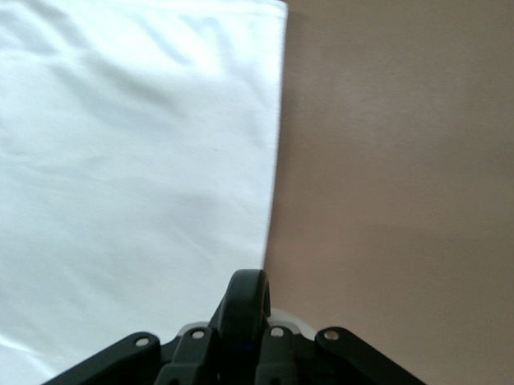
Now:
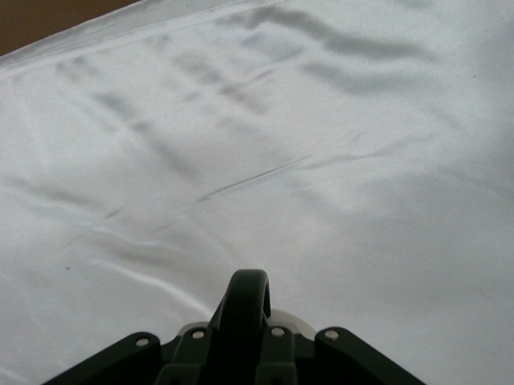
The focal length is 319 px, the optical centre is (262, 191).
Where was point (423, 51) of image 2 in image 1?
[173, 105]
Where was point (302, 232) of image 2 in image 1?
[21, 228]
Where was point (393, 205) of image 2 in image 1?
[114, 237]
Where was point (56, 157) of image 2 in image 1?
out of view
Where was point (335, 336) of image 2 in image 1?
on the gripper
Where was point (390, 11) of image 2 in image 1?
[150, 52]
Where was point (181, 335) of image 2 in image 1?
on the gripper
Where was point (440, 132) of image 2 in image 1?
[172, 188]
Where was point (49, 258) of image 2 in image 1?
out of view
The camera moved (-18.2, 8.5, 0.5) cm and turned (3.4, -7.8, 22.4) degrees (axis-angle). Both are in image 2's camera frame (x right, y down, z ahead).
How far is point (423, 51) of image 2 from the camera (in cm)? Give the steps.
Match in image 1: (173, 105)
Lens distortion: small
Corrected for the turn = (173, 105) rotated by (-3.4, 7.8, -22.4) degrees = (197, 157)
Parallax in x = 197 − 423 = -226 px
Pixels from centre = 197 − 262 = -65 px
Depth = (focal length × move right − pixels from centre × move ahead) ÷ parallax = (319 × (-18.2) − (-65) × 0.5) ÷ (-226) = (-5805.8 − (-32.5)) ÷ (-226) = -5773.3 ÷ (-226) = 25.5 cm
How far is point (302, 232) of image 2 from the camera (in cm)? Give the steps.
Match in image 1: (21, 228)
Lens distortion: small
Corrected for the turn = (21, 228) rotated by (-3.4, 7.8, -22.4) degrees = (112, 319)
Parallax in x = 112 − 302 = -190 px
Pixels from centre = 112 − 262 = -150 px
Depth = (focal length × move right − pixels from centre × move ahead) ÷ parallax = (319 × (-18.2) − (-150) × 0.5) ÷ (-190) = (-5805.8 − (-75)) ÷ (-190) = -5730.8 ÷ (-190) = 30.2 cm
